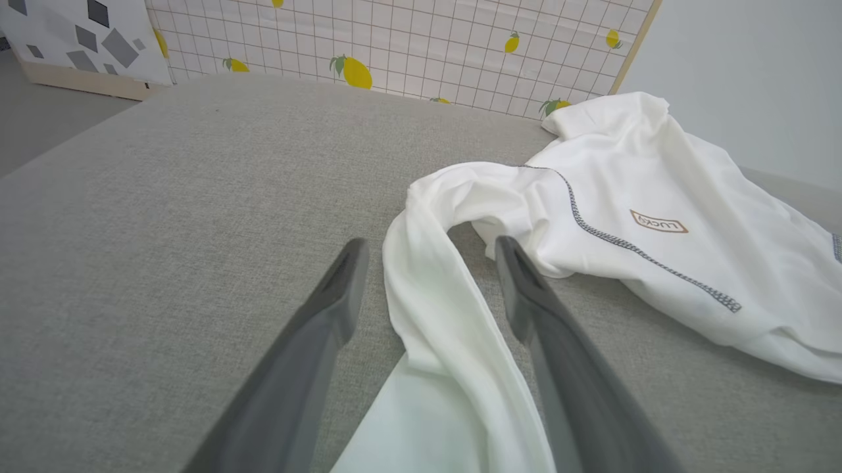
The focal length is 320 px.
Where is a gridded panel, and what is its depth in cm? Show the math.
Location: (408, 39)
Edges: (169, 60), (633, 60)
Apparent span = 633 − 169 = 464 px
Real span ≈ 123.0 cm
Distance = focal length × real span ÷ apparent span = 320 × 123.0 ÷ 464 = 84.8 cm
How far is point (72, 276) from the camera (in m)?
0.158
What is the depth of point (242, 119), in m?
0.290
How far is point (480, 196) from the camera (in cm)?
16.8
